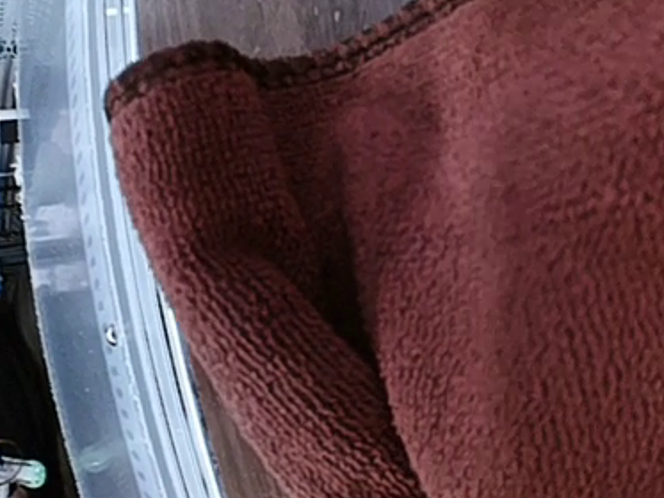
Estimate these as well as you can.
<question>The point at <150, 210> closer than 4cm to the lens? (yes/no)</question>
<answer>no</answer>
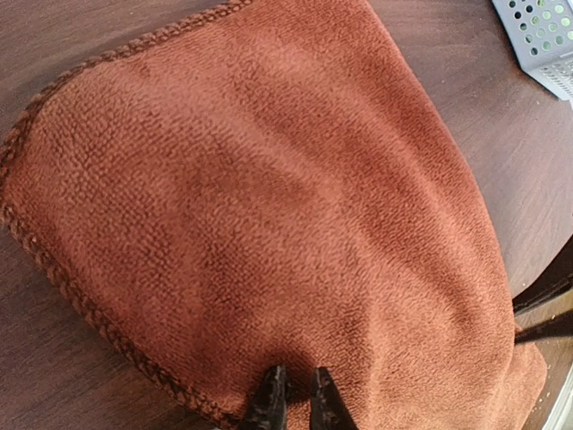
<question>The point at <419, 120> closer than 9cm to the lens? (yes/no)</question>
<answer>no</answer>
